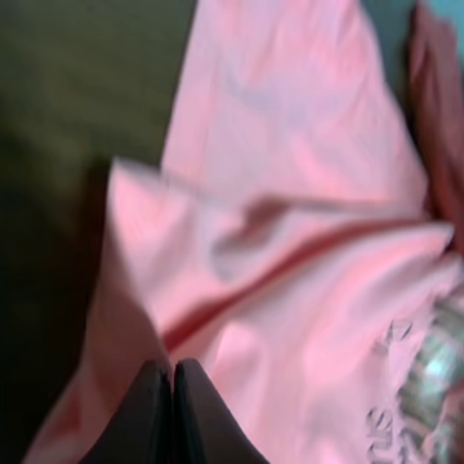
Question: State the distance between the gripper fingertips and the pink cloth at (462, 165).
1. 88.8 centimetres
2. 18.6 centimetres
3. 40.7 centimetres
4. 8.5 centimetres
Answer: 3.

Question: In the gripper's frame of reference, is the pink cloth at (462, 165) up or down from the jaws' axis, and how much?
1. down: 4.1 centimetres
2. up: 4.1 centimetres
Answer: 1.

